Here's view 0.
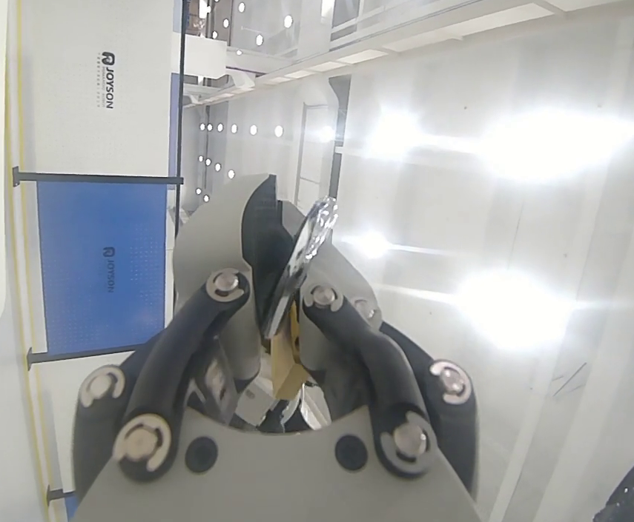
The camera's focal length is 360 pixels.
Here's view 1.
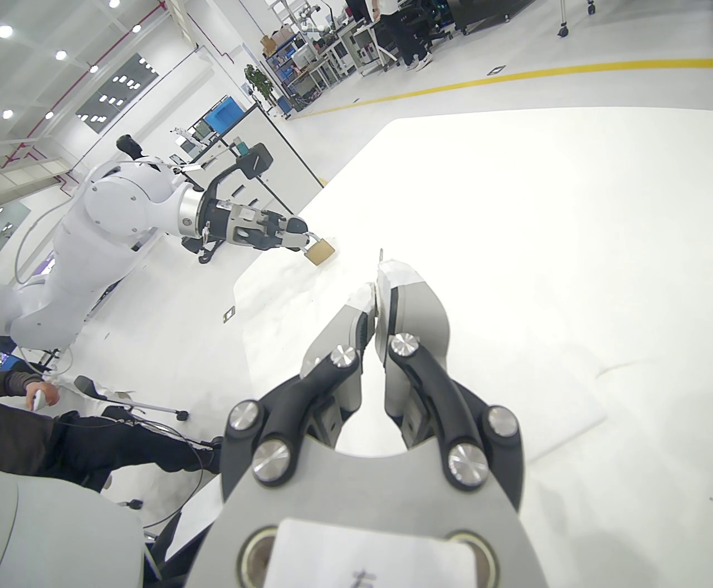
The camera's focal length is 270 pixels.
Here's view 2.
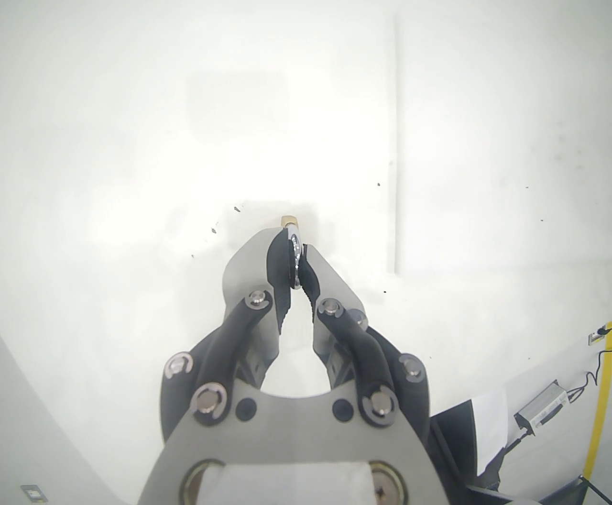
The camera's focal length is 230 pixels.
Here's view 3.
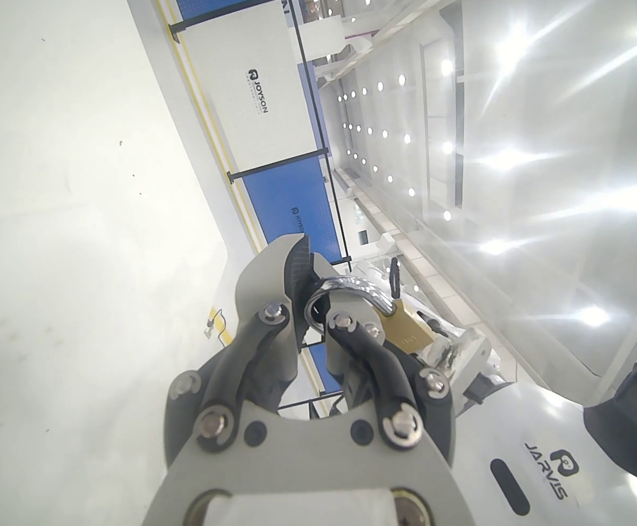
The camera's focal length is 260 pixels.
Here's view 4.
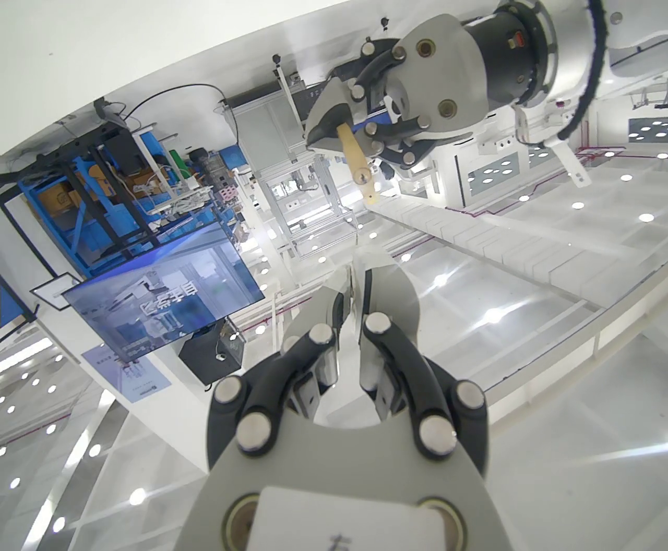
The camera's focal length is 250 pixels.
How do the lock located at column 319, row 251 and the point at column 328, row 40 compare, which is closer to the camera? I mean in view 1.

lock located at column 319, row 251

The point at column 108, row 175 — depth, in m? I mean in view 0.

2.59

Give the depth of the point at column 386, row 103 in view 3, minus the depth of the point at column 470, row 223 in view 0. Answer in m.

2.01

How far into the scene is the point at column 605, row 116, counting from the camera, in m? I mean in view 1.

0.30

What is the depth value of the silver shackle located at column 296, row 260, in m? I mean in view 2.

0.12

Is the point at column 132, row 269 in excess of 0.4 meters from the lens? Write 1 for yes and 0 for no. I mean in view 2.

0

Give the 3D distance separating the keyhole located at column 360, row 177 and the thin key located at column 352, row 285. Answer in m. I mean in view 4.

0.09

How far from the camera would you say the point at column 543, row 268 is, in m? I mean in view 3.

4.11

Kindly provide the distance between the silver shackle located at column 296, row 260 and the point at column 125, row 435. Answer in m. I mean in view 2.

0.24

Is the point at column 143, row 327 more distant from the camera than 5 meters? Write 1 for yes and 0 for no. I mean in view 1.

0

